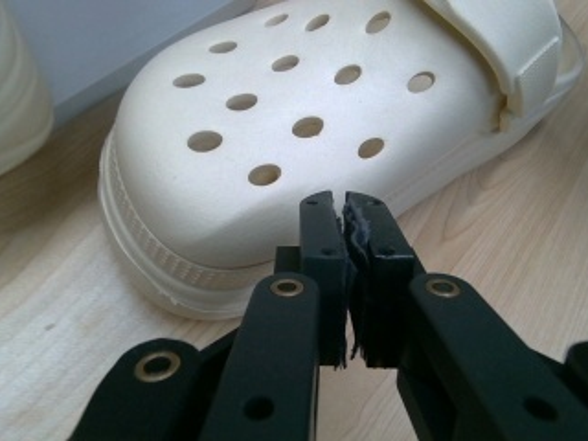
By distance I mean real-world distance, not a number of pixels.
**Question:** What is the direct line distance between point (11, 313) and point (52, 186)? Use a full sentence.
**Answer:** distance from point (11, 313) to point (52, 186) is roughly 51 millimetres

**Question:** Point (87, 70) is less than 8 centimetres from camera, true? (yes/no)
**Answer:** no

